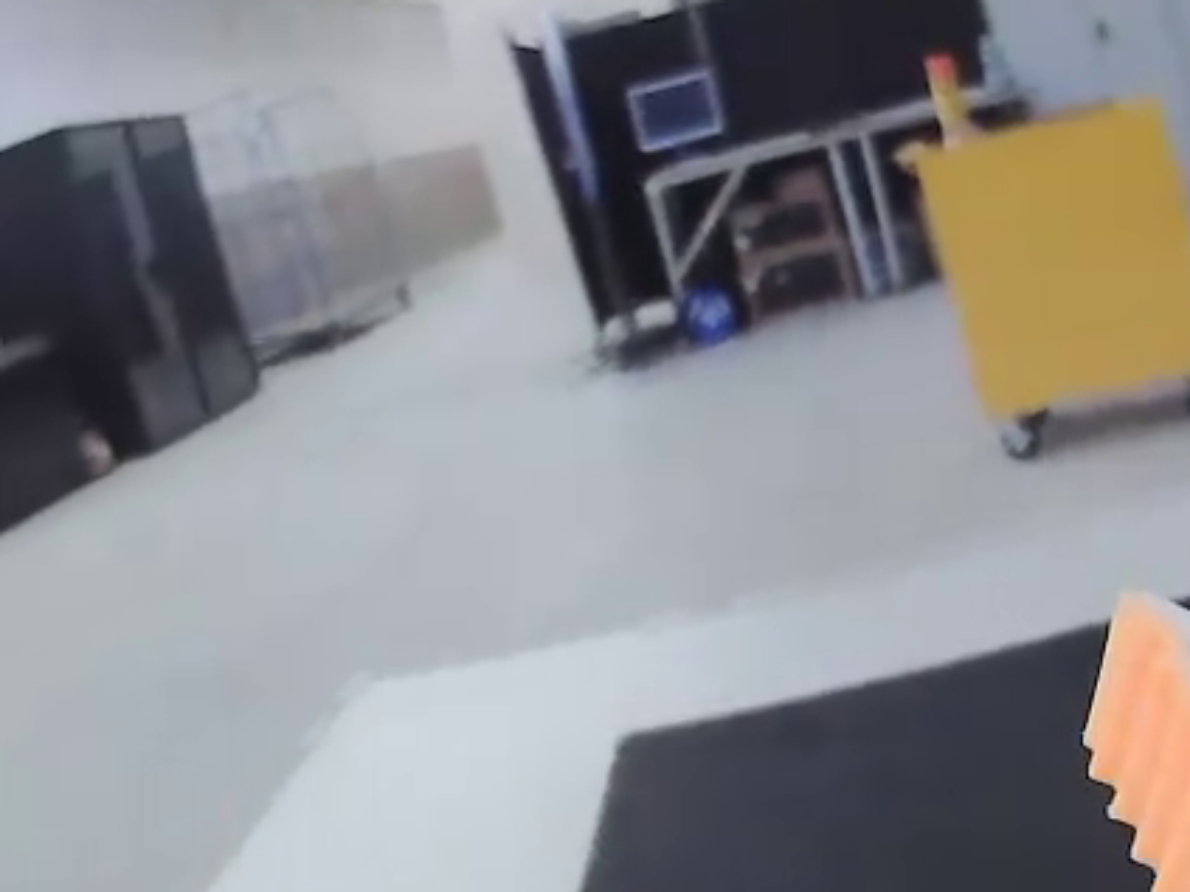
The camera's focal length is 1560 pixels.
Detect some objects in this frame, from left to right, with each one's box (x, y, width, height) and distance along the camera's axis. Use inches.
1. wire mesh cage: [188, 90, 223, 270], 353.7 in
2. computer monitor: [627, 70, 96, 82], 277.5 in
3. blue ball: [684, 290, 53, 56], 275.8 in

